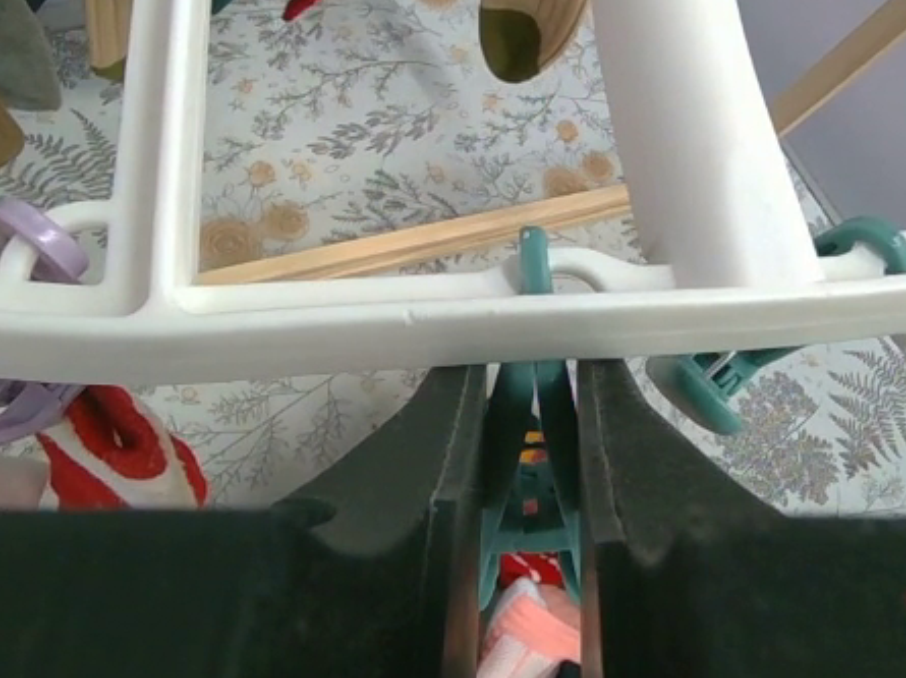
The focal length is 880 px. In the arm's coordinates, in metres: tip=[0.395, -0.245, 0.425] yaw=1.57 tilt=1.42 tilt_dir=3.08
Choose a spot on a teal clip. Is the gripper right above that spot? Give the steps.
Teal clip: at (699, 379)
Where the gripper would land: (537, 341)
Gap right in the picture: about 0.015 m
Gap up in the picture: about -0.013 m
Picture right, in the arm's axes = (cos(yaw), sin(yaw)) = (cos(1.57), sin(1.57)) = (0.001, 1.000)
Picture up, in the arm's axes = (-sin(yaw), cos(yaw)) = (-1.000, 0.001)
Move = gap right * picture right + gap up * picture up = 0.015 * (0.001, 1.000) + (-0.013) * (-1.000, 0.001) = (0.013, 0.015) m
Target = tip + move = (0.395, -0.245) + (0.013, 0.015) = (0.408, -0.230) m
Length of the move = sqrt(0.013^2 + 0.015^2) = 0.01985 m
Lined up (within 0.02 m)? 0.01985 < 0.02, so yes
